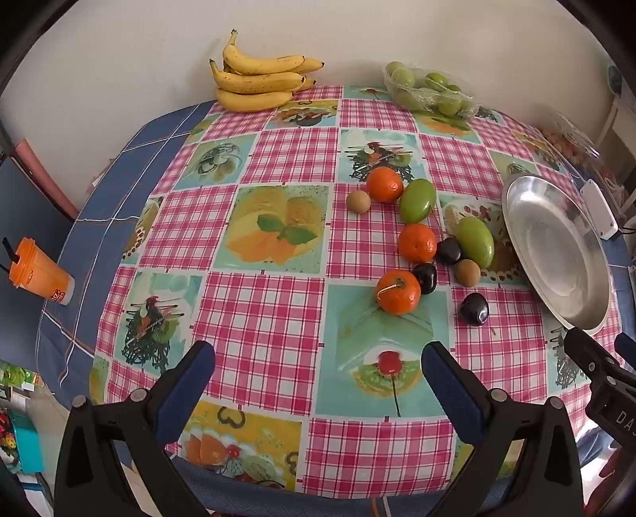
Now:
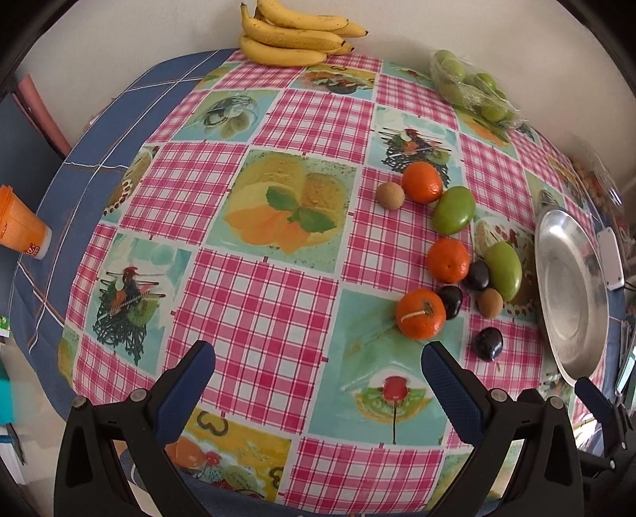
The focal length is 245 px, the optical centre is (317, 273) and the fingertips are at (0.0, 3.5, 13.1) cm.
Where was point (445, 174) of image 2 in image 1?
[409, 173]
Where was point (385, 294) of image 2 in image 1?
[366, 283]
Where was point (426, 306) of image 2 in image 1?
[398, 281]
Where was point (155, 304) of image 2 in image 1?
[176, 322]
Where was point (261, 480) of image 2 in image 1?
[279, 468]
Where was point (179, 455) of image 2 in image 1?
[203, 453]
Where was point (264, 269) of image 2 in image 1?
[262, 280]
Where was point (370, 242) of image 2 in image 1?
[347, 243]
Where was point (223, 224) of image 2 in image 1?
[225, 250]
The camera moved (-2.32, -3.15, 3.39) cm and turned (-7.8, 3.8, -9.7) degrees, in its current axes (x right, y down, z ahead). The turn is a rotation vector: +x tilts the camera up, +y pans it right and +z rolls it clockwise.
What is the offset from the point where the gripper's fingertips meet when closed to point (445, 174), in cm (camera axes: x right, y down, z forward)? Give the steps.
In image 1: (409, 173)
Lens distortion: too large to triangulate
Estimated depth ≈ 23.0 cm
Right of the camera ≈ 14.4 cm
Down from the camera ≈ -11.1 cm
Offset = (right, down, depth) - fingertips = (14.4, -11.1, 23.0) - (0.0, 3.5, 13.1) = (14.4, -14.6, 9.9) cm
Would the fingertips close on that exact spot? no
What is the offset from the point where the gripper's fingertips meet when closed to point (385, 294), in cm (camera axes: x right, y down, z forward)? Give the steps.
In image 1: (366, 283)
Lens distortion: small
Without the rotation = (366, 283) rotated by (7.8, -3.8, 9.7) degrees = (350, 256)
Disparity in y = 256 - 294 = -38 px
Pixels from centre = 256 - 273 = -17 px
Depth = (focal length × move down - pixels from centre × move ahead) / disparity = (245 × (-3.15) - (-17) × 3.39) / (-38) = (-771.75 - (-57.63)) / (-38) = -714.12 / (-38) = 18.8 cm
Right of the camera ≈ 5.4 cm
Down from the camera ≈ 1.7 cm
Offset = (right, down, depth) - fingertips = (5.4, 1.7, 18.8) - (0.0, 3.5, 13.1) = (5.4, -1.8, 5.7) cm
Would the fingertips close on that exact spot? no
